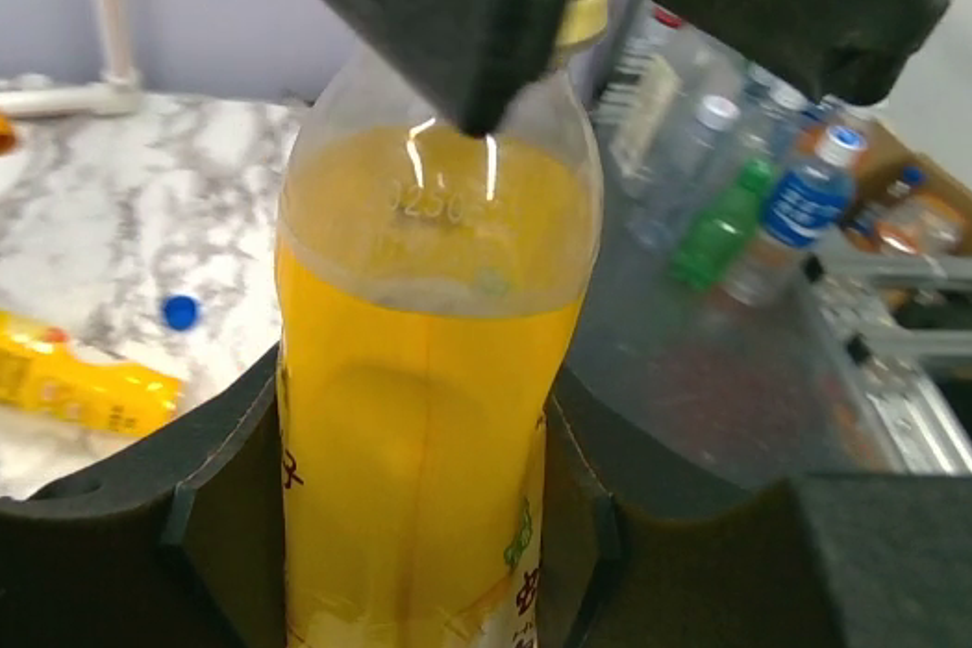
[request] Is a rightward move in the image the correct choice for getting from the bottle @ 808,200 to the blue cap @ 178,308?
[reply] no
[request] After turning this image a quarter turn counterclockwise, is the blue cap @ 178,308 above or below the bottle @ 808,200?
[reply] below
